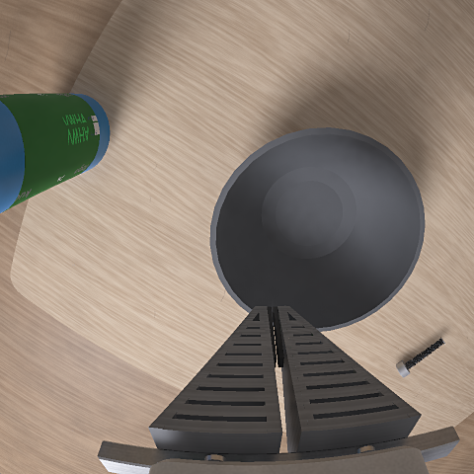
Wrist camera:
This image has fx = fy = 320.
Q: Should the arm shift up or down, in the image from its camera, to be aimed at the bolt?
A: down
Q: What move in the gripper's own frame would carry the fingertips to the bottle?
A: left: 10.0cm, up: 7.0cm, back: 0.4cm
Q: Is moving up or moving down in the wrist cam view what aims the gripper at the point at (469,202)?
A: up
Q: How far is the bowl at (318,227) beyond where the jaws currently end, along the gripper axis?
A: roughly 8.3cm
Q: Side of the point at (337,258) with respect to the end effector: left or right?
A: right
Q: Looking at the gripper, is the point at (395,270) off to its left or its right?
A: right
